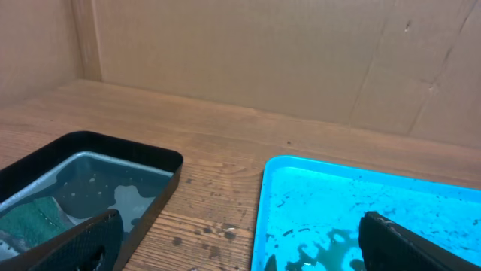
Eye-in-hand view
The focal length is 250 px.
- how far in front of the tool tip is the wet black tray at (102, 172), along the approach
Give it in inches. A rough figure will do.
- 8 in
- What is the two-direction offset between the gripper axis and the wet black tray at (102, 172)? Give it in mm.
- 197 mm left, 127 mm down
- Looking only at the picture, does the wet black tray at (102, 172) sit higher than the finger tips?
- yes
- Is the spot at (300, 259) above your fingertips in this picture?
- no
